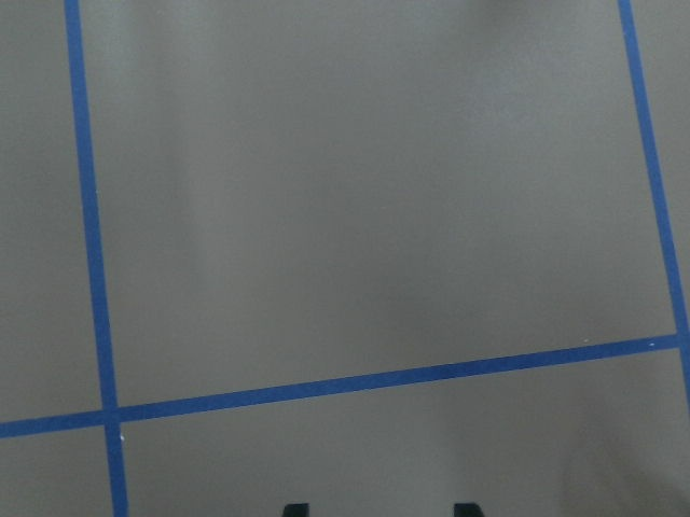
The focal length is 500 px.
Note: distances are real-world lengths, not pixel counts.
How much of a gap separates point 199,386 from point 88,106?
206mm

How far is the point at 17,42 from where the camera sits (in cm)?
34.3

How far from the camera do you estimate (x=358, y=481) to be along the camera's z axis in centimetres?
33.9

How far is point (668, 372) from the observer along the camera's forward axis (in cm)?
35.7

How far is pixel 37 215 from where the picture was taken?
0.336 meters

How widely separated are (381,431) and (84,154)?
277 mm

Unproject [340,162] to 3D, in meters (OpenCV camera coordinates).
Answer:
(-0.003, -0.069, 0.352)

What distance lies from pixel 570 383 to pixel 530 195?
136 millimetres

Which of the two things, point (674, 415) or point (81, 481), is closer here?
point (81, 481)

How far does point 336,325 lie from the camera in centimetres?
34.5

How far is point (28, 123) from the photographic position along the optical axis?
13.37 inches

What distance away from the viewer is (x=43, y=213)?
336 mm

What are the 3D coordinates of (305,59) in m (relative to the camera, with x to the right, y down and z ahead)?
(-0.028, -0.143, 0.355)

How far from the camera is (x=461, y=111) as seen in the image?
0.360 meters

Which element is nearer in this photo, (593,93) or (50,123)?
(50,123)

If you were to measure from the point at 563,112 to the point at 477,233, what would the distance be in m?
0.111

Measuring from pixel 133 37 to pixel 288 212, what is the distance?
164 millimetres

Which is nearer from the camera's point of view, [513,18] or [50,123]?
[50,123]

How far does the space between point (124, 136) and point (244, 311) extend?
14.6 cm

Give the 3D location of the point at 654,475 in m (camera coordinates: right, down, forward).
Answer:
(0.219, 0.152, 0.351)

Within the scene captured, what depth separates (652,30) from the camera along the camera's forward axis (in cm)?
37.4
